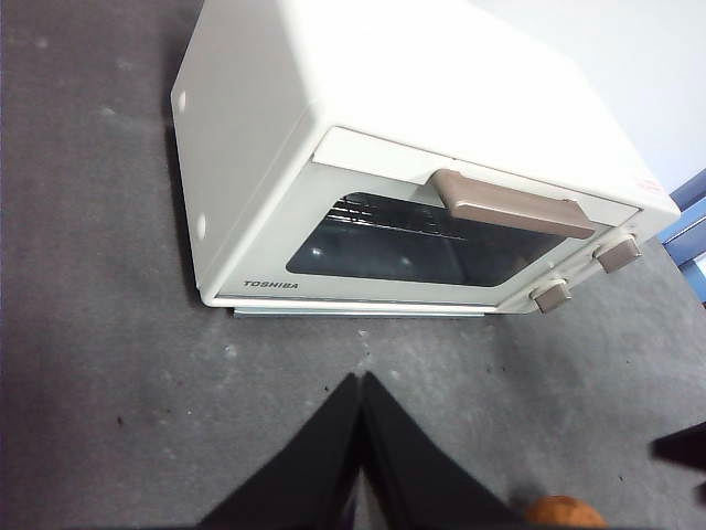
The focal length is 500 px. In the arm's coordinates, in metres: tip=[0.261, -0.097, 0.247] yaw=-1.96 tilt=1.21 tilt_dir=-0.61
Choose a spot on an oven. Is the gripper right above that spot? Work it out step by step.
Oven: at (419, 166)
Spot straight below the gripper: below the picture
Error right in the picture ≈ 0.049 m
Error up in the picture ≈ 0.164 m
Picture right, in the arm's axes = (cos(yaw), sin(yaw)) = (cos(-1.96), sin(-1.96)) = (-0.379, -0.925)
Picture up, in the arm's axes = (-sin(yaw), cos(yaw)) = (0.925, -0.379)
Move = error right * picture right + error up * picture up = 0.049 * (-0.379, -0.925) + 0.164 * (0.925, -0.379) = (0.133, -0.107) m
Goal = tip + move = (0.261, -0.097) + (0.133, -0.107) = (0.394, -0.204) m
Length of the move = sqrt(0.133^2 + (-0.107)^2) = 0.171 m
Lined up (within 0.02 m)? 0.171 >= 0.02, so no
